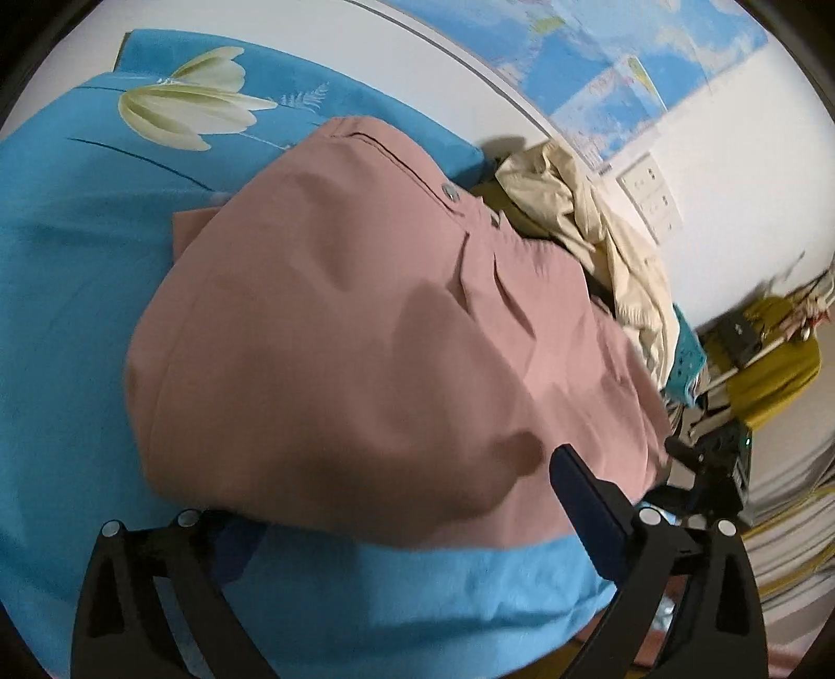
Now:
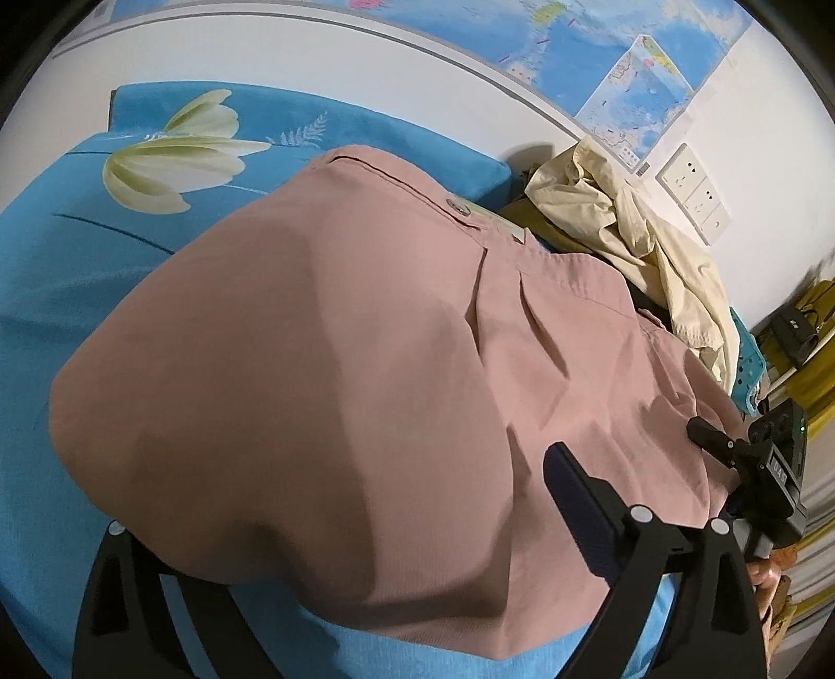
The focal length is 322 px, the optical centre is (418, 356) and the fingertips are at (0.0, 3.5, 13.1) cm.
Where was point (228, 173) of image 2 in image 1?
[241, 123]
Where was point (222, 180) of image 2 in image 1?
[236, 129]
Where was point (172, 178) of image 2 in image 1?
[190, 121]
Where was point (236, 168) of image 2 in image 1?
[248, 121]
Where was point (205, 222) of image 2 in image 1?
[225, 163]
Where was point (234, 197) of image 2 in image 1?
[249, 145]
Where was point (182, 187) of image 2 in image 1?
[200, 129]
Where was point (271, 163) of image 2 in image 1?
[279, 121]
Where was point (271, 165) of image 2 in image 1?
[279, 123]
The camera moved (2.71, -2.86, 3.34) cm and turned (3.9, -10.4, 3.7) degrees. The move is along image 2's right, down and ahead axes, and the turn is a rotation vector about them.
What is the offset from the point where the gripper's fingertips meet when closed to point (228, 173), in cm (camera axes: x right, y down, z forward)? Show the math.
In image 1: (241, 123)
Lens distortion: too large to triangulate
Depth by eye ≈ 19.2 cm
Right of the camera ≈ -15.2 cm
Down from the camera ≈ -14.6 cm
Offset = (right, down, depth) − fingertips = (-15.2, -14.6, 19.2) − (0.0, 3.5, 13.1) = (-15.2, -18.1, 6.1) cm
Would closing now pinch that exact spot? no
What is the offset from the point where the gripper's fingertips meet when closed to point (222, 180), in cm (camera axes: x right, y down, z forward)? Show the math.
In image 1: (236, 129)
Lens distortion: too large to triangulate
Depth by eye ≈ 18.5 cm
Right of the camera ≈ -15.1 cm
Down from the camera ≈ -13.5 cm
Offset = (right, down, depth) − fingertips = (-15.1, -13.5, 18.5) − (0.0, 3.5, 13.1) = (-15.1, -17.0, 5.4) cm
Would closing now pinch that exact spot? no
